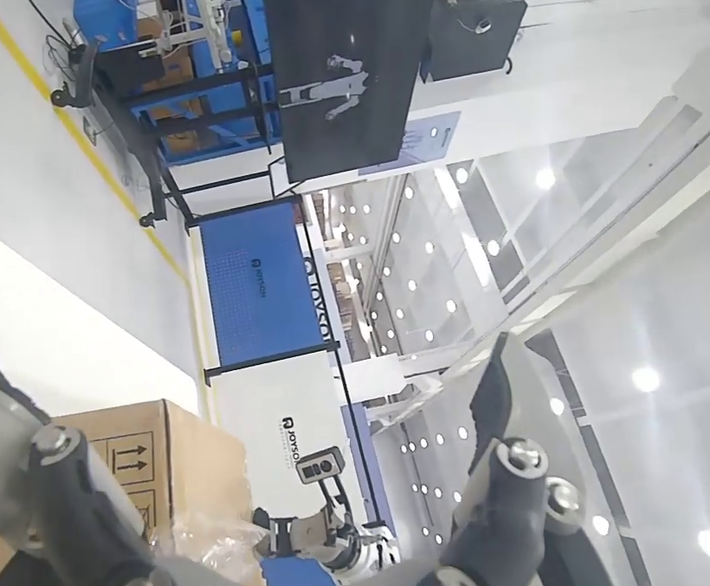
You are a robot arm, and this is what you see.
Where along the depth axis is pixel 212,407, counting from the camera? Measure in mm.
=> The depth is 3107 mm.
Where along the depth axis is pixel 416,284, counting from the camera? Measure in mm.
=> The depth is 6918 mm.
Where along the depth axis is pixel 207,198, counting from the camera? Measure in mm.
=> The depth is 3611 mm.
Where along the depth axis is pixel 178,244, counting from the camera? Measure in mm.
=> The depth is 3301 mm.
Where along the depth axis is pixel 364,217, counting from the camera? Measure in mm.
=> The depth is 6494 mm.
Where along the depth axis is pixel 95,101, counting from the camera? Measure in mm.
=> The depth is 2162 mm.
